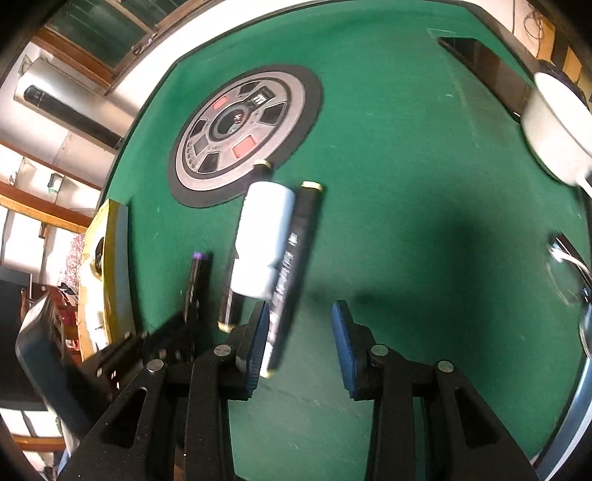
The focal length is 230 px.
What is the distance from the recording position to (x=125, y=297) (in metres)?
0.228

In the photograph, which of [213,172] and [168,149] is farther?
[168,149]

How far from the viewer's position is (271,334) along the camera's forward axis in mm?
147

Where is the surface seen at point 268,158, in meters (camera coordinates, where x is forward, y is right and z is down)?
(0.192, -0.029, -0.085)

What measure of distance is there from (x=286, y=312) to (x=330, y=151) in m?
0.131

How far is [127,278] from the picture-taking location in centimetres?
24.3

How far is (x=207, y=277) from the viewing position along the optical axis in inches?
7.51

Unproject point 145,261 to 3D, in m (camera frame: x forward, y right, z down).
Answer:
(0.235, -0.195, 0.012)

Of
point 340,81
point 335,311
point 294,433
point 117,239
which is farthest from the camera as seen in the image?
point 117,239

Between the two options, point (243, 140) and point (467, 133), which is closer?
point (467, 133)

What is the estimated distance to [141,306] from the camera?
223 mm

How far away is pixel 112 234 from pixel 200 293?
199 mm

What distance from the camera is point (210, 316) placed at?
0.595ft

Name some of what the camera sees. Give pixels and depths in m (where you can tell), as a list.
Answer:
- glass lid (569, 281)
- bottle (261, 241): 0.143 m

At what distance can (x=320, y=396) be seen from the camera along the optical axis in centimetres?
13.6

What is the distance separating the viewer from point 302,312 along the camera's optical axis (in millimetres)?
154

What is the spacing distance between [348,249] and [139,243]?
0.883 feet

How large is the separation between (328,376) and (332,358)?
0.047 ft
